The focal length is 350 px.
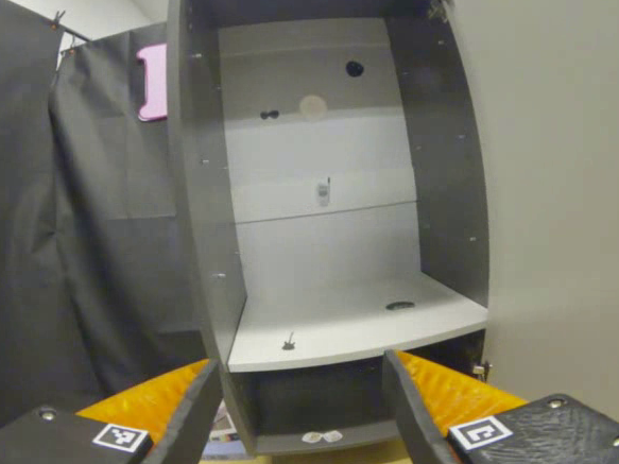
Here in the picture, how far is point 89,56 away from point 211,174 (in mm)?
1096

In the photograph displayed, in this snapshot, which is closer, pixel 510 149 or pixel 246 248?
pixel 510 149

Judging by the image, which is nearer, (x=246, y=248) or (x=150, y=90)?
(x=246, y=248)

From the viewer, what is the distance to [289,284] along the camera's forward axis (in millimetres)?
702

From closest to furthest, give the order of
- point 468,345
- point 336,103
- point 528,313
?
point 528,313 → point 468,345 → point 336,103

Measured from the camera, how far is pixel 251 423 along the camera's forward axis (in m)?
0.468

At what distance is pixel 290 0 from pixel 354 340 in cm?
67.2

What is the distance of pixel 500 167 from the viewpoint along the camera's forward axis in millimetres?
370

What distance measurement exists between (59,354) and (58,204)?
566mm

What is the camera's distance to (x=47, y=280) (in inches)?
32.30

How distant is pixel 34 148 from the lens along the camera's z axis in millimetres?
833

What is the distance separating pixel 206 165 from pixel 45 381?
940 mm

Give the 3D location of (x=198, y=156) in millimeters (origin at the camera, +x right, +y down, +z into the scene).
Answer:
(-151, -113, 431)

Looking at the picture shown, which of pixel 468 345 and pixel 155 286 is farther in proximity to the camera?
pixel 155 286

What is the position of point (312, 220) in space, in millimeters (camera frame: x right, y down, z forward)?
(7, -26, 684)

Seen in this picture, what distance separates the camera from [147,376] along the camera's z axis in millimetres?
968

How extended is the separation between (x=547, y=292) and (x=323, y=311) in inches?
14.76

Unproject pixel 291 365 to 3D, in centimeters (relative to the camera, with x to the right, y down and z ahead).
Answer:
(-2.1, 20.4, 42.1)

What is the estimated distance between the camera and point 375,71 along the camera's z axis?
2.125 feet

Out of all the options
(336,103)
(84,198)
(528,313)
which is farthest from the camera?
(84,198)

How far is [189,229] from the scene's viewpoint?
0.387 m

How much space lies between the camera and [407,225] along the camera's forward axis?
0.713 meters

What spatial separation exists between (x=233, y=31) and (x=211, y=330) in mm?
657
